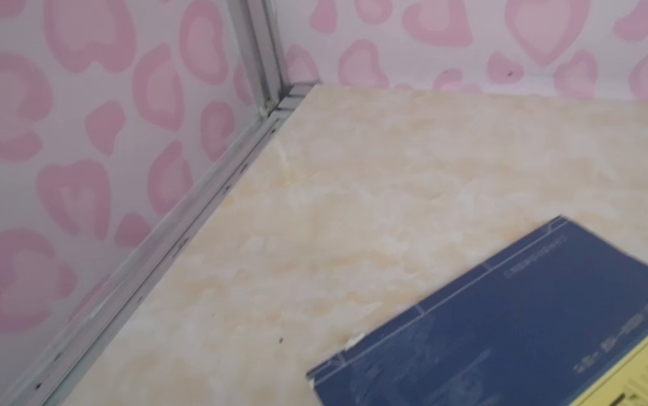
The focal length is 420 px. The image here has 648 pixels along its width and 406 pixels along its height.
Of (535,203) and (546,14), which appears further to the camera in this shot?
(546,14)

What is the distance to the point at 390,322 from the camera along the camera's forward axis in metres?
0.217

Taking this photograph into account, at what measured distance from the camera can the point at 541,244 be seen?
9.26 inches

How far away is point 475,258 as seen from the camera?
251 millimetres

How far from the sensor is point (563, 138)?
1.087 feet

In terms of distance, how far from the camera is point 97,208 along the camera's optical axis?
0.353 meters

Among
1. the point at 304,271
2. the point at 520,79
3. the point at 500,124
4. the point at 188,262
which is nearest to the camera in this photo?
the point at 304,271

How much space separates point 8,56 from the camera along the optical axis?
29.6 cm

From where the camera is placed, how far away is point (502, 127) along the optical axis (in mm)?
357

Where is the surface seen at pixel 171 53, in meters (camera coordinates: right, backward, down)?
(-0.128, -0.409, -0.119)

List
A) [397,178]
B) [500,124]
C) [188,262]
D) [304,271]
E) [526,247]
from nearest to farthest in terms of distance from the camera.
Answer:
[526,247]
[304,271]
[188,262]
[397,178]
[500,124]

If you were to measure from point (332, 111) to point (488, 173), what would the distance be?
0.171 m

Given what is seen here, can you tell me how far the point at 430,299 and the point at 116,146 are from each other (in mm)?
275

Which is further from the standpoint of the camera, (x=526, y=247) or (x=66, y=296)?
(x=66, y=296)

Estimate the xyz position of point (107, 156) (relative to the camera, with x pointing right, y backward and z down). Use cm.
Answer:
(-16.2, -35.9, -3.0)

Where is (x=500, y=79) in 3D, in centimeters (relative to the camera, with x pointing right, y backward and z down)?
(18.5, -42.9, -11.9)

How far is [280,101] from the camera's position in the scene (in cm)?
52.1

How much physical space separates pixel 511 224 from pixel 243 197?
0.654 ft

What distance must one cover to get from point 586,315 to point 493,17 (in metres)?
0.305

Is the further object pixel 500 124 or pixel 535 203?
pixel 500 124

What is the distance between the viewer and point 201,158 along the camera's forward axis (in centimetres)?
45.2

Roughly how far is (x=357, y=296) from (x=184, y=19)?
0.303 meters

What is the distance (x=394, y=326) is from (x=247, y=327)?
0.281ft
